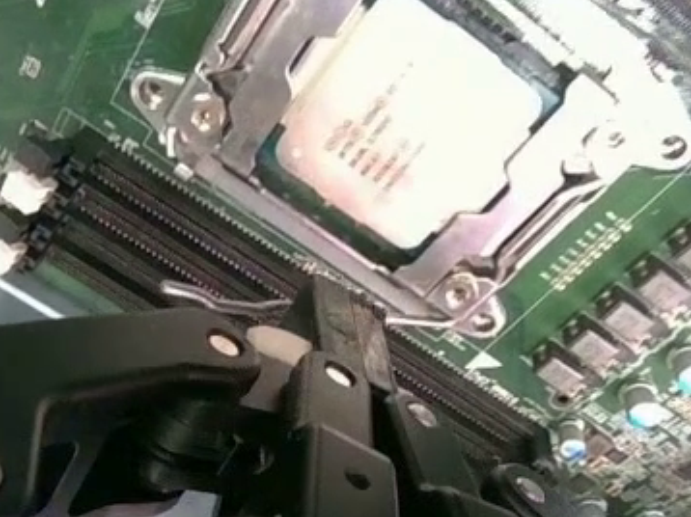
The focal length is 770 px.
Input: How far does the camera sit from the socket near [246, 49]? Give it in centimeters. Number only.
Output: 15.4
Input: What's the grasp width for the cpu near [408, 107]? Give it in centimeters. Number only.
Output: 4.6
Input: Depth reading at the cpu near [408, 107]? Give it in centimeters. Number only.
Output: 15.4
